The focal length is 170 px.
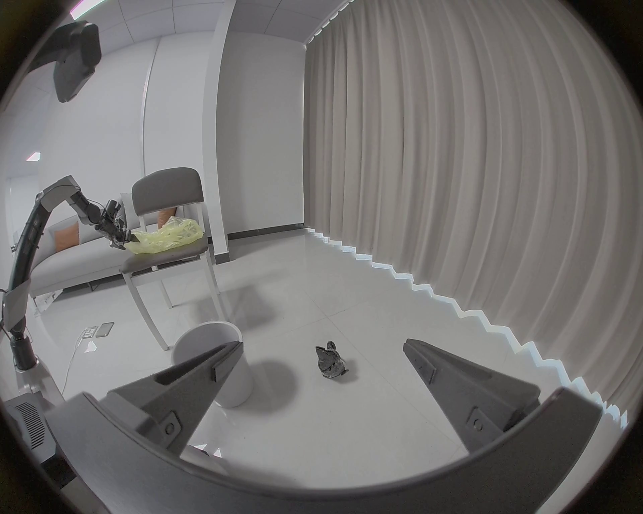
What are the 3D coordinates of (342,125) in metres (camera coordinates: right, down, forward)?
(0.200, -1.293, 1.449)

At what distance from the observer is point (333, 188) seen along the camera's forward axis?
5.739ft

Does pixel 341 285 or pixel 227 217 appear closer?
pixel 341 285

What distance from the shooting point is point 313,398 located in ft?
1.62

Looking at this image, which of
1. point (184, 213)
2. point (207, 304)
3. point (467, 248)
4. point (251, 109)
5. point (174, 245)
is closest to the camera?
point (174, 245)

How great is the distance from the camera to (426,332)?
75.1 cm

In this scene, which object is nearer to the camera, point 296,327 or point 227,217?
point 296,327

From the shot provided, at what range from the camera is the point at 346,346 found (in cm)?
70.9

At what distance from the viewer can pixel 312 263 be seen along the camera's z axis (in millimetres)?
1494

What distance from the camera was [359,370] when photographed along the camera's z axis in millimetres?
598

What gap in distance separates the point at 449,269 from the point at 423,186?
21.96 inches

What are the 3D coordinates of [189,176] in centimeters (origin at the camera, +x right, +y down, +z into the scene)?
(-70.7, -43.1, 73.4)

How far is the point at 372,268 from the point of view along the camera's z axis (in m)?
1.43

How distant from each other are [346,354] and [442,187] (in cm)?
103.6

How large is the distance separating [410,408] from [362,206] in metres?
1.41

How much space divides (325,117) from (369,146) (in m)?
0.80

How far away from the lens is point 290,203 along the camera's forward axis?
236.2 cm

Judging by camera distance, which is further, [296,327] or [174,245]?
[296,327]

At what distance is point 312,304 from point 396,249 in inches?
30.41

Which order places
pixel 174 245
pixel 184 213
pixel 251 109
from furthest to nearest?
pixel 251 109
pixel 184 213
pixel 174 245

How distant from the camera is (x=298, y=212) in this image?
2.48 meters

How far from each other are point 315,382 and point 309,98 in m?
2.81

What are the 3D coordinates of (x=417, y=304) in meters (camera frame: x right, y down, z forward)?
(0.587, 0.285, 0.965)
